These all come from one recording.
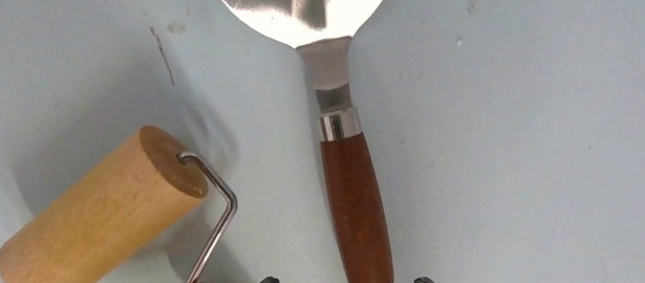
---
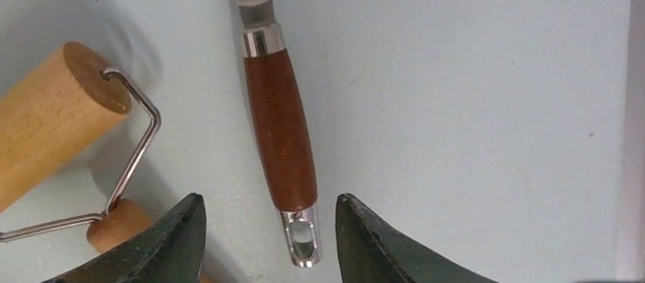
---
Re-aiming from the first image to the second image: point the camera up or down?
Down.

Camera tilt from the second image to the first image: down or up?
Up.

